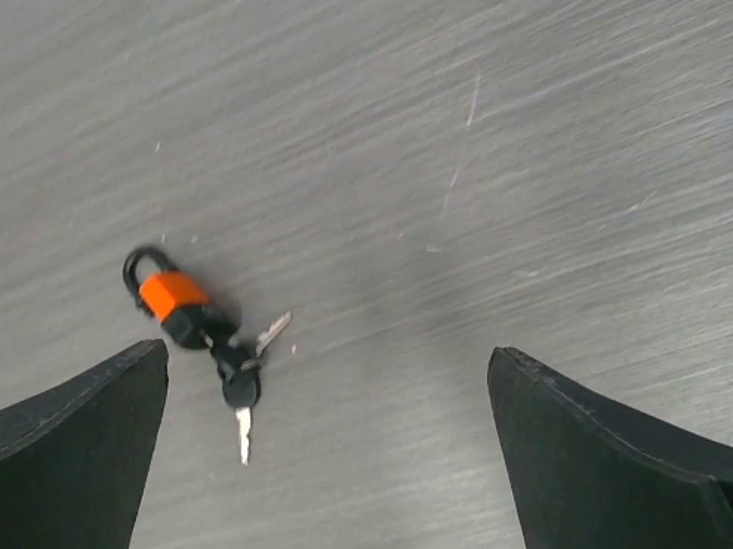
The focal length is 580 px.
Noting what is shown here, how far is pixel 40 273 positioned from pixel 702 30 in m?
0.402

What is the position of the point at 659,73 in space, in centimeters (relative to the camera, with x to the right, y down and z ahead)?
(14.2, -9.8, 29.0)

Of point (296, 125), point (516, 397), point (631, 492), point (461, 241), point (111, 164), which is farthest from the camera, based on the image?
point (111, 164)

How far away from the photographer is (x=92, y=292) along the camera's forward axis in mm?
360

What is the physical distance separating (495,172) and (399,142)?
5.4cm

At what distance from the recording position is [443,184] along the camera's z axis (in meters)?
0.311

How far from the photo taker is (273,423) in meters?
0.326

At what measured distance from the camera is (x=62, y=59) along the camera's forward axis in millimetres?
376

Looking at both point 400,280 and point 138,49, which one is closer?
point 400,280

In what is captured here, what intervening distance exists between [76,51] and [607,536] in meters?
0.412

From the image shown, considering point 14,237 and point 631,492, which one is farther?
point 14,237

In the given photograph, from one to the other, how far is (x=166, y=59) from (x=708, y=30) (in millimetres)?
296

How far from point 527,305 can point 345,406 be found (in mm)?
110

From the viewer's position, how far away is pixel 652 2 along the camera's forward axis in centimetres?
29.3

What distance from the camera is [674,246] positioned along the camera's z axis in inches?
11.16

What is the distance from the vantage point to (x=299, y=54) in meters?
0.335

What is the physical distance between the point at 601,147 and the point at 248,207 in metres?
0.192

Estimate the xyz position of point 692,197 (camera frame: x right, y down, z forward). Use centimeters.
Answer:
(15.4, -3.6, 28.3)

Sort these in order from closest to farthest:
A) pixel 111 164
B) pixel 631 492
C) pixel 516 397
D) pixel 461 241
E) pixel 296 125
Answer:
pixel 631 492 < pixel 516 397 < pixel 461 241 < pixel 296 125 < pixel 111 164

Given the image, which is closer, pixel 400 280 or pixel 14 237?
pixel 400 280

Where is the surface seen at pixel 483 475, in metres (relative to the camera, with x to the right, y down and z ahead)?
(0.060, 0.103, 0.297)

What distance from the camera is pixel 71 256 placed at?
36.5 cm

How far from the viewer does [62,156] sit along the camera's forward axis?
14.62 inches
